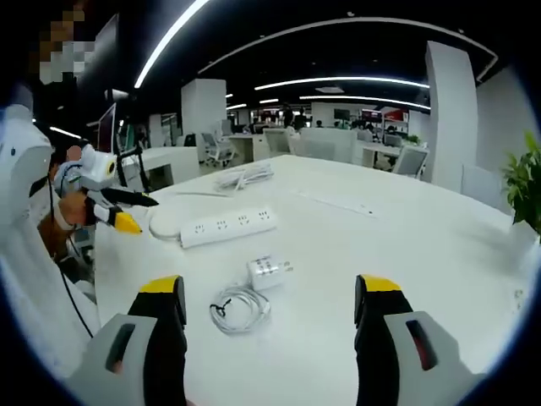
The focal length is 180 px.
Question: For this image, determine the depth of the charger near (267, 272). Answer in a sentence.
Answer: The charger near (267, 272) lies at roughly 224 mm from the camera.

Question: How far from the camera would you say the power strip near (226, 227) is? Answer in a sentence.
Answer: From the lens, the power strip near (226, 227) is about 345 mm away.

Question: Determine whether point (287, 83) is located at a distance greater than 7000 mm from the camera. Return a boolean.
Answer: False

